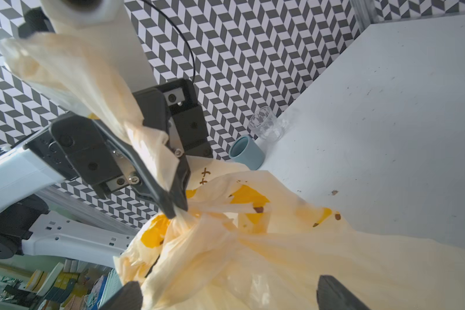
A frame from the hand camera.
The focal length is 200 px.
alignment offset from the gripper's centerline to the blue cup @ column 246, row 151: right by 8.8 centimetres, down by 10.2 centimetres
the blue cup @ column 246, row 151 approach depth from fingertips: 42.8 centimetres
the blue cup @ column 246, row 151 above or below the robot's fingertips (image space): above
